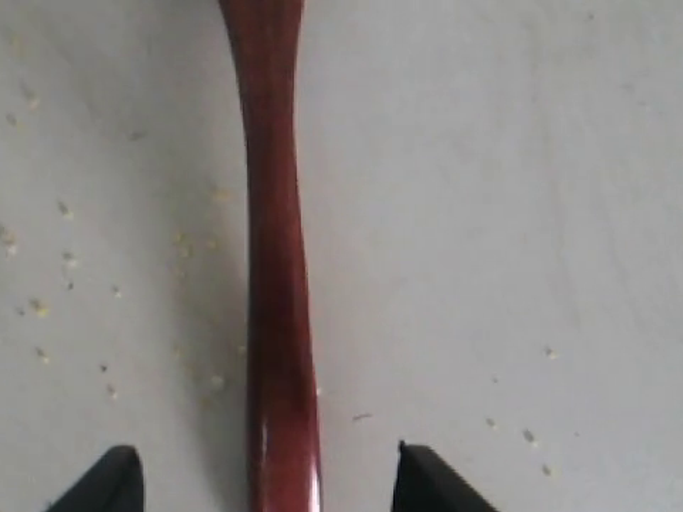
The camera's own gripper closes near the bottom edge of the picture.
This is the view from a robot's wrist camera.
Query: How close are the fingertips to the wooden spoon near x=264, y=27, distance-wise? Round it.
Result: approx 8 cm
